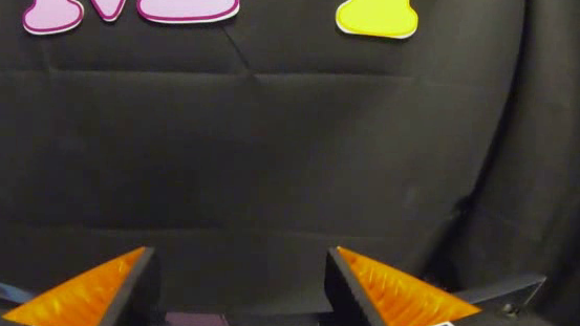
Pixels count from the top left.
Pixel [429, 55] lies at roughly 57.1 cm from the camera.
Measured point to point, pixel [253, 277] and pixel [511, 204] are 61.1 cm apart.
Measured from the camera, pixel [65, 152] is 52.3 cm away.
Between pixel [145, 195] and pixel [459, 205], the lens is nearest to pixel [145, 195].
